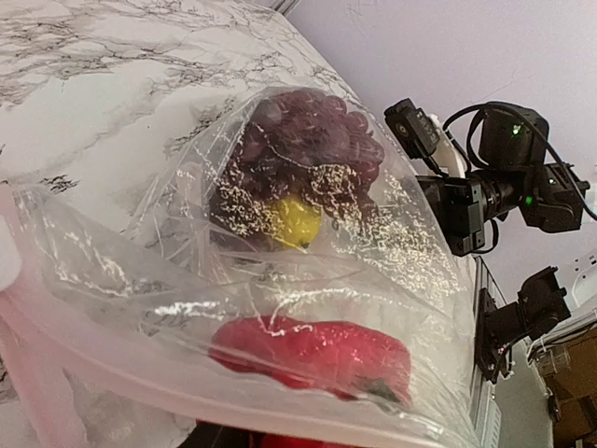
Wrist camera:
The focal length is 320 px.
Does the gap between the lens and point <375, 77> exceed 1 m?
no
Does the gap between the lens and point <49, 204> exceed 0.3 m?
no
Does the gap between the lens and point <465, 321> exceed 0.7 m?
no
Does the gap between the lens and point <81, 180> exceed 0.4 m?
no
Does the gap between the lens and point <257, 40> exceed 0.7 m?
no
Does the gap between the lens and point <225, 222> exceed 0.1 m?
yes
